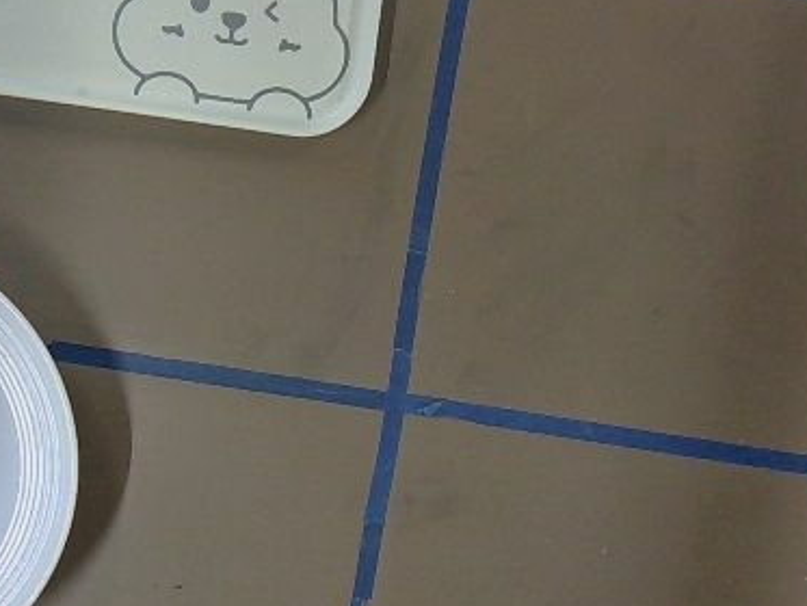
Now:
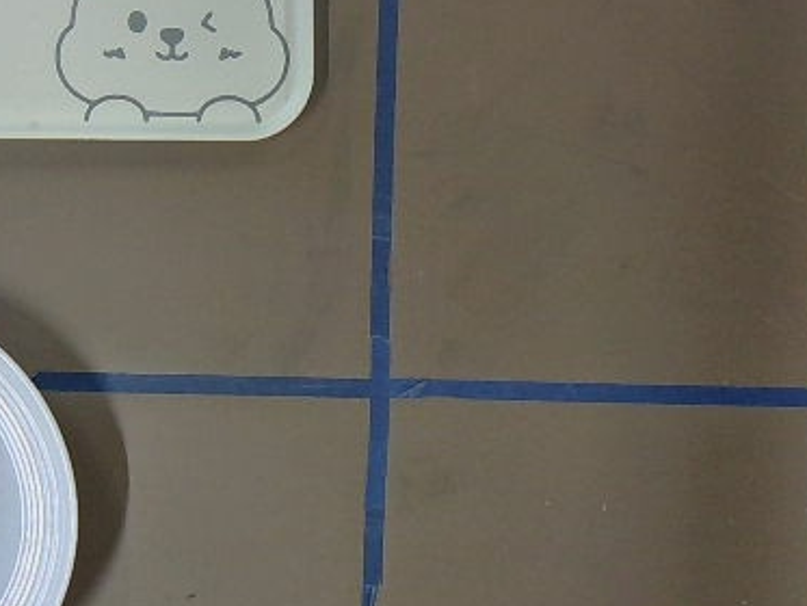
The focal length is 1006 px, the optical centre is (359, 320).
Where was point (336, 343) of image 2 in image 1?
[358, 351]
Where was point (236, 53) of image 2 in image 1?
[296, 46]
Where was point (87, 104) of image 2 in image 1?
[139, 78]
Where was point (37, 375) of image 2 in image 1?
[53, 344]
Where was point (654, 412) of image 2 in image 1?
[666, 461]
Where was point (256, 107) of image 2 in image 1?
[309, 103]
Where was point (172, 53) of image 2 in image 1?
[231, 37]
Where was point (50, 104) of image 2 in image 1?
[101, 73]
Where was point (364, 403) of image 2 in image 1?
[378, 415]
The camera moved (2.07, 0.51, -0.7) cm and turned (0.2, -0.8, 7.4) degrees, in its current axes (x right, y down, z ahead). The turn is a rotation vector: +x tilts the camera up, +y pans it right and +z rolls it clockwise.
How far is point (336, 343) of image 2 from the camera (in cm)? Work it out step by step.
In image 1: (358, 351)
Lens distortion: small
Without the rotation = (358, 351) rotated by (-0.2, 0.8, -7.4) degrees = (376, 353)
Disparity in x = 376 − 336 = 40 px
Pixels from centre = 376 − 359 = 17 px
Depth = (focal length × move right − pixels from centre × move ahead) ÷ disparity = (1006 × 2.07 − 17 × (-0.7)) ÷ 40 = (2082.42 − (-11.9)) ÷ 40 = 2094.32 ÷ 40 = 52.4 cm
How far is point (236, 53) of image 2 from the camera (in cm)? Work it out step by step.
In image 1: (296, 46)
Lens distortion: small
Without the rotation = (296, 46) rotated by (-0.2, 0.8, -7.4) degrees = (276, 60)
Disparity in x = 276 − 236 = 40 px
Pixels from centre = 276 − 359 = -83 px
Depth = (focal length × move right − pixels from centre × move ahead) ÷ disparity = (1006 × 2.07 − (-83) × (-0.7)) ÷ 40 = (2082.42 − 58.1) ÷ 40 = 2024.32 ÷ 40 = 50.6 cm
